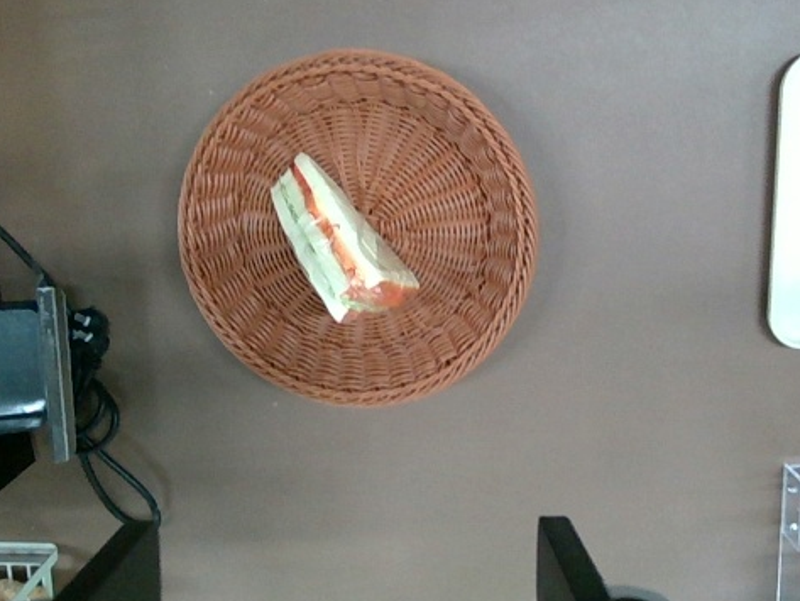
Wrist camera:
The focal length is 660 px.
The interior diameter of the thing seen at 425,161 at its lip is 27.4 centimetres.
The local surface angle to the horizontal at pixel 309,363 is 54°.
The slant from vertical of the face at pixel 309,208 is 44°.
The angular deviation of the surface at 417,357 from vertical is 41°.
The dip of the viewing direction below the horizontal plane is 74°.
